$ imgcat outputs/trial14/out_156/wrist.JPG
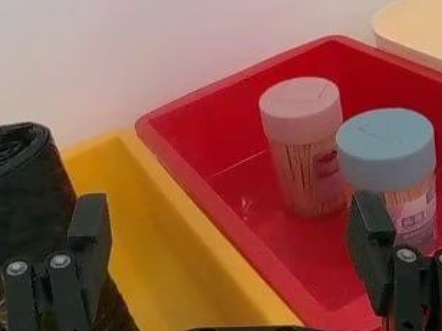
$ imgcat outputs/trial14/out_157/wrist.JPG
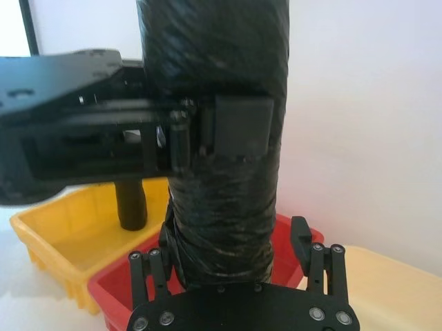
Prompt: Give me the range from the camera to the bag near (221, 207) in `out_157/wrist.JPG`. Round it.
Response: 11 cm.

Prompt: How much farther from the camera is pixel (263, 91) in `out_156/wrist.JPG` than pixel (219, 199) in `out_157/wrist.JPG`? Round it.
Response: 34 cm.

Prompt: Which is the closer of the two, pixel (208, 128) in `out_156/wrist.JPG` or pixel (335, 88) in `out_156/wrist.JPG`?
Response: Pixel (335, 88) in `out_156/wrist.JPG`.

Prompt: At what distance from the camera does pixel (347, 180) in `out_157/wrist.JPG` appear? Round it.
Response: 38 cm.

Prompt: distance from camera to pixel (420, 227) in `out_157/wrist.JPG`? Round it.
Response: 34 cm.

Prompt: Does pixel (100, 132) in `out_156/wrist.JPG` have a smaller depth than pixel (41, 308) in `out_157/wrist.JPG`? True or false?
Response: False.

